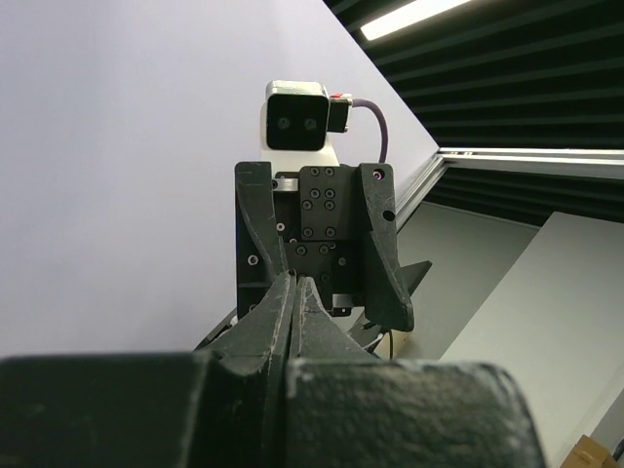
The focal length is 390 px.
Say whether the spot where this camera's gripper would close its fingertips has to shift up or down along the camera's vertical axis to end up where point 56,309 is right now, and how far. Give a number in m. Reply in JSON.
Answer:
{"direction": "down", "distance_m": 0.103}

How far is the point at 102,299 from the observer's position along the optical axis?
26.21 inches

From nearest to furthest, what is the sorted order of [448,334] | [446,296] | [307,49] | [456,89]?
1. [307,49]
2. [456,89]
3. [448,334]
4. [446,296]

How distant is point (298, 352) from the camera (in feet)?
0.25

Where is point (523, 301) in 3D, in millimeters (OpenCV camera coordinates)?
(1534, 456, 2737)

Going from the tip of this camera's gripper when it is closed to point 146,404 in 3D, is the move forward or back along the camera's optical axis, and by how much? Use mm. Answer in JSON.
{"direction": "back", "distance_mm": 118}

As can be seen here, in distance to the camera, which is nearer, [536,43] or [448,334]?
[536,43]

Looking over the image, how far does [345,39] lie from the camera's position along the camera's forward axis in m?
0.76

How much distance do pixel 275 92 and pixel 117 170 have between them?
1.633ft

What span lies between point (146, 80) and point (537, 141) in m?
2.66

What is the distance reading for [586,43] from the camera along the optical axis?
5.769 ft

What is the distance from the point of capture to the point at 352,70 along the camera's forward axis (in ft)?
2.55

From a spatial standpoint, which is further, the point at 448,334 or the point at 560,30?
the point at 448,334

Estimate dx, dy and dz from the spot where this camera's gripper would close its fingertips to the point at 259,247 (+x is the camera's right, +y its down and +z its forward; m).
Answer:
(-0.021, -0.013, 0.052)

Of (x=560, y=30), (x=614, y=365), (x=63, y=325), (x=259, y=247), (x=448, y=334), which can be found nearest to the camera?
(x=259, y=247)

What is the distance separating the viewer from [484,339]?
275.9 centimetres

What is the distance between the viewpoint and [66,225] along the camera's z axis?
62.2 centimetres

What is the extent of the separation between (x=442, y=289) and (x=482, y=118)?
1630 mm

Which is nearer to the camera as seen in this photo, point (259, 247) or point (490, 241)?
point (259, 247)

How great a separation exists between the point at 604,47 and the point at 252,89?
1.83 meters

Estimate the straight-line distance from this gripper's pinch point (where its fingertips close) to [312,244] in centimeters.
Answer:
9.9

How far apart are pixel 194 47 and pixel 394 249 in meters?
0.61

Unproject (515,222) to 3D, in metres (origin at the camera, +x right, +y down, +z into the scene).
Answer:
(1.938, -0.147, 3.595)

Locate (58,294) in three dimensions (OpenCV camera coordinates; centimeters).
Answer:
(-42.3, 9.5, 63.6)

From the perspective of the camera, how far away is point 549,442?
2.12 m

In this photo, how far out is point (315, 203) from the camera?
0.811 feet

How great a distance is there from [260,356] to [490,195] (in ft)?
12.97
